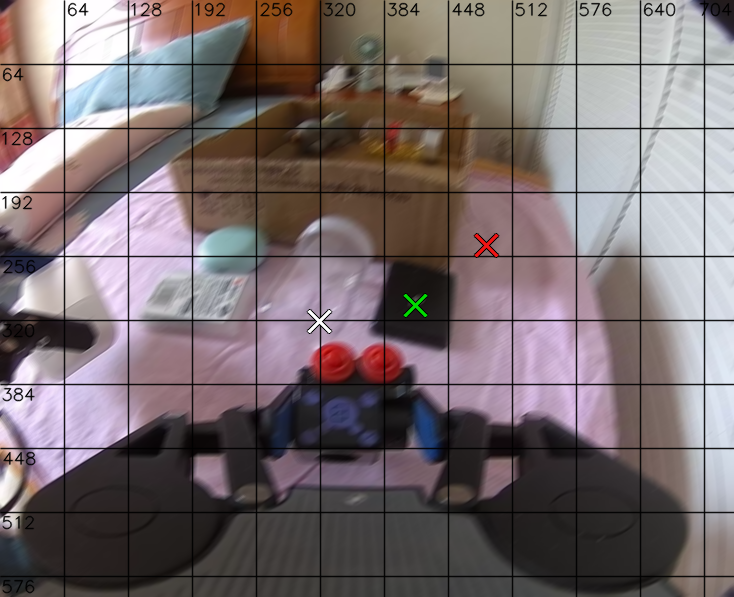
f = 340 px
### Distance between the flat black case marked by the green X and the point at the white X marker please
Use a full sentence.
From the flat black case marked by the green X to the point at the white X marker it is 0.065 m.

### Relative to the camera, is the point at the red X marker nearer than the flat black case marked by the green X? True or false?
False

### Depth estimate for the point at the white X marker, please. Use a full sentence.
The point at the white X marker is at a depth of 0.230 m.

